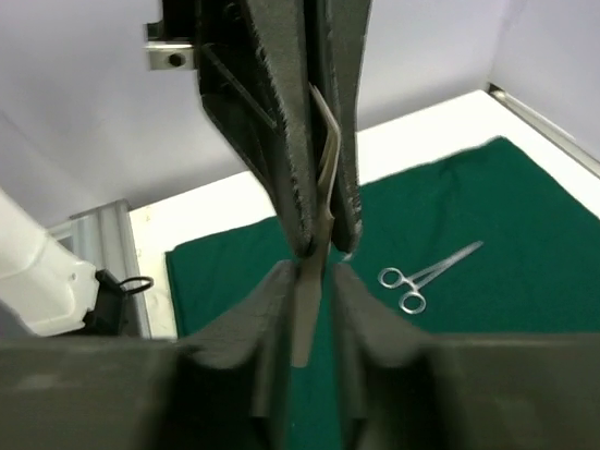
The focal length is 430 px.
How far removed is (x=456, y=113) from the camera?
0.78 m

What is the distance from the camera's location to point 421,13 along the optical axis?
2.248ft

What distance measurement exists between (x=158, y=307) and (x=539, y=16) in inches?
29.78

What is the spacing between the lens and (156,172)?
714 mm

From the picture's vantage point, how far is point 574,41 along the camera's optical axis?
64.7 cm

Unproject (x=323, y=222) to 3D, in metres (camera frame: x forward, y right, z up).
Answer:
(0.126, 0.007, 0.001)

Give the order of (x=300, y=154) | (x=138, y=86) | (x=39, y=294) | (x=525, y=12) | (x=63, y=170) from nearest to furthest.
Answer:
(x=300, y=154) < (x=39, y=294) < (x=138, y=86) < (x=63, y=170) < (x=525, y=12)

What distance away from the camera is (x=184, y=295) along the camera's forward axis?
582 millimetres

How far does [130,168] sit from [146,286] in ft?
0.87

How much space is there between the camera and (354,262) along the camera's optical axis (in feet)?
1.94

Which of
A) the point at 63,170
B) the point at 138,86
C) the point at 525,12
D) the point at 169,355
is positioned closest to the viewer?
the point at 169,355

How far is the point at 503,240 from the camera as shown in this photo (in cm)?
59.1

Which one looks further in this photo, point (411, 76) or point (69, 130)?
point (411, 76)

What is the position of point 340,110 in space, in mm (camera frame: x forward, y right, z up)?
(122, 12, 33)

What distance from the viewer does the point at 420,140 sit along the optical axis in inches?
29.30

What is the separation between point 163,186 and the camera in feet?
2.43

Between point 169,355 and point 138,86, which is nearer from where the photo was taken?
point 169,355

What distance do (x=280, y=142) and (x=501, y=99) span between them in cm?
83.4

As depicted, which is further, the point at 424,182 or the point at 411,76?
the point at 411,76

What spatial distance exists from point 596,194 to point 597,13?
265 mm

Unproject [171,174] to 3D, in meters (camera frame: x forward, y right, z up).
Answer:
(0.729, -0.217, 0.085)

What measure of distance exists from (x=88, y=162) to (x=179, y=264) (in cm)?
21.5

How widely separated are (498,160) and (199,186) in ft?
1.68
